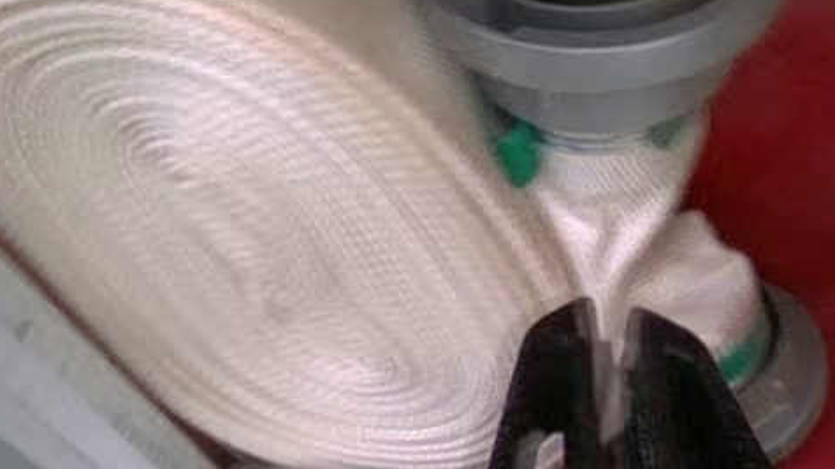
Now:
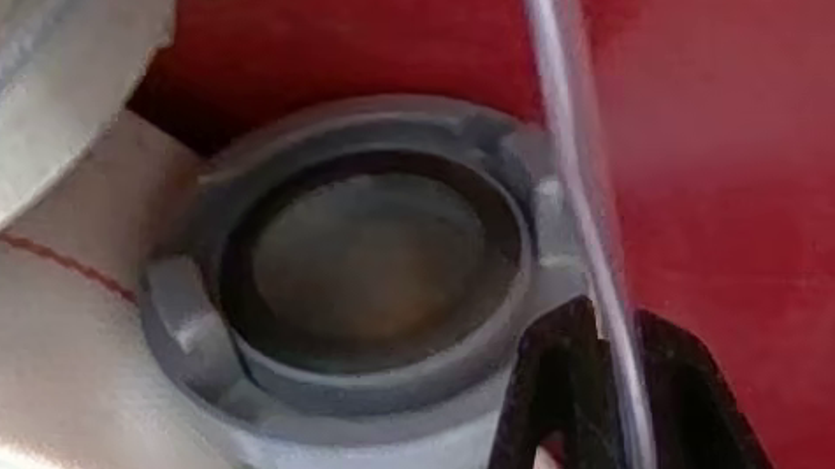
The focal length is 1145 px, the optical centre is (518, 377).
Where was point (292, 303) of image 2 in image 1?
out of view
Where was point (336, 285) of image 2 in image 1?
out of view
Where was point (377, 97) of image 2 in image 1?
out of view
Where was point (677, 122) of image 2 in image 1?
out of view
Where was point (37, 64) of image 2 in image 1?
out of view
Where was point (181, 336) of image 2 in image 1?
out of view
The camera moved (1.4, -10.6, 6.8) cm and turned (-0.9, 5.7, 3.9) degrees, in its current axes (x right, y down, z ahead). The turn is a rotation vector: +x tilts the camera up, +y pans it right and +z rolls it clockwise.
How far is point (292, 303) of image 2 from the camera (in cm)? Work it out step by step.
Same point in image 1: out of view, so can't triangulate
Depth by eye ≈ 25.8 cm
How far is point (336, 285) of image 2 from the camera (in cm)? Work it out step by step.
Same point in image 1: out of view, so can't triangulate
Depth by eye ≈ 26.2 cm
